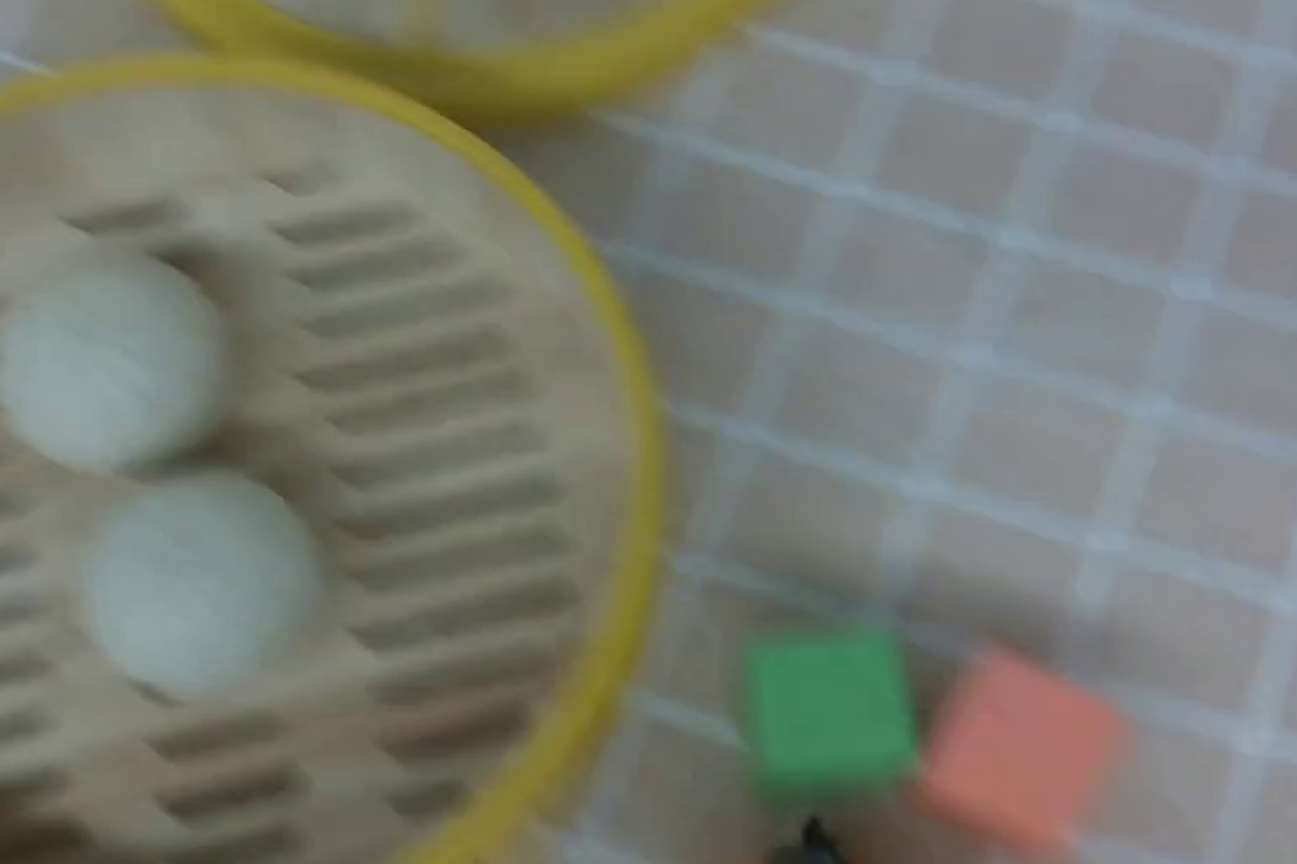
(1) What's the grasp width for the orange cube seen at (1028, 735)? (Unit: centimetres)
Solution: approximately 3.8 centimetres
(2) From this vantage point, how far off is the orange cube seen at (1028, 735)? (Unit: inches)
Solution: approximately 13.6 inches
